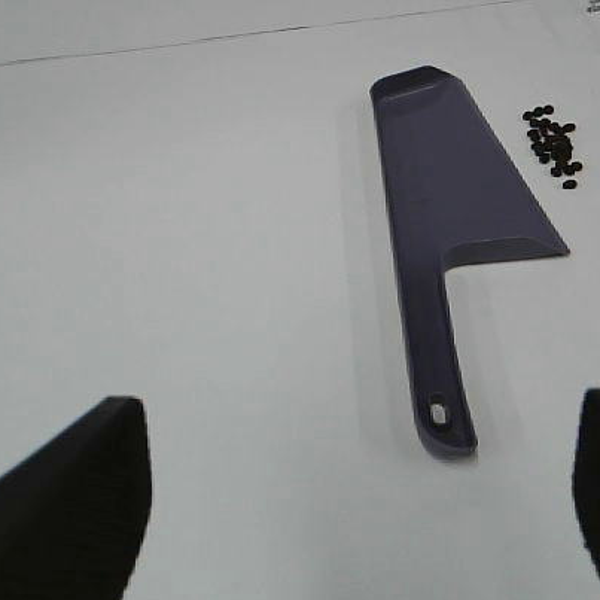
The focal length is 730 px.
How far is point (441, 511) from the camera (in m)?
0.358
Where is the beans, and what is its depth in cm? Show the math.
Pixel: (556, 149)
Edges: (533, 153), (572, 143)
Span in pixels = √((572 − 533)² + (153 − 143)²) = 40 px
Actual span ≈ 2.9 cm
Depth = focal length × actual span ÷ span in pixels = 730 × 2.9 ÷ 40 = 52.9 cm
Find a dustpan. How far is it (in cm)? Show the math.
Pixel: (459, 180)
Edges: (395, 269), (566, 246)
Span in pixels = √((566 − 395)² + (269 − 246)²) = 173 px
Actual span ≈ 10.8 cm
Depth = focal length × actual span ÷ span in pixels = 730 × 10.8 ÷ 173 = 45.6 cm
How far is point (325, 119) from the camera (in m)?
0.556
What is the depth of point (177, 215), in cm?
49.8
